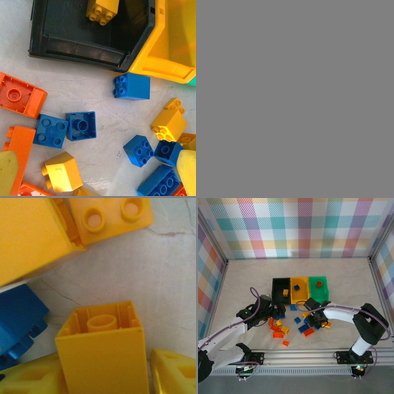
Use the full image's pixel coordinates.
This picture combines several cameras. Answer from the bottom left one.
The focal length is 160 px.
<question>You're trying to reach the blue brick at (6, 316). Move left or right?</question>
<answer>My answer: left.</answer>
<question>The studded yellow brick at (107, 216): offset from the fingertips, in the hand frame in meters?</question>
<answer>Looks like 0.002m left, 0.073m up and 0.003m forward.</answer>
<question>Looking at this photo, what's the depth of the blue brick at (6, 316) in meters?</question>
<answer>It's roughly 0.061m from the lens.</answer>
